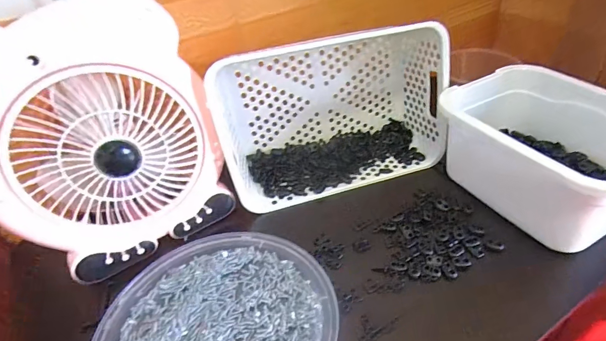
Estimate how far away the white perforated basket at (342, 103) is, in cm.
54.4
